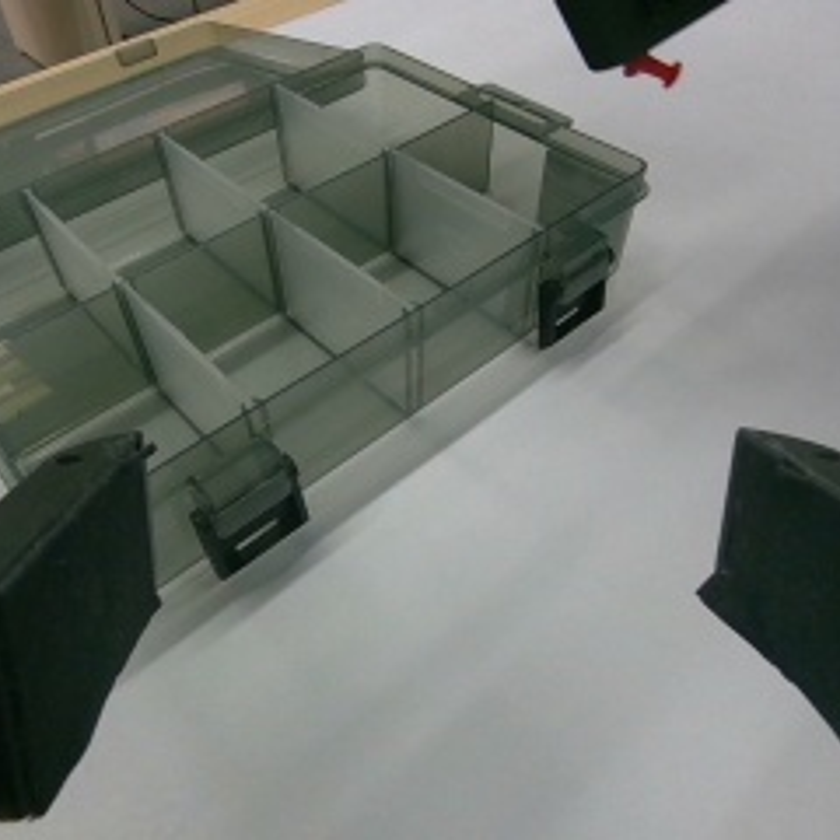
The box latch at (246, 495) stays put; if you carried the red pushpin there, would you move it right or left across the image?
left
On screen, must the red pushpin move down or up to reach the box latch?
down
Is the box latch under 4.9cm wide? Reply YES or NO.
YES.
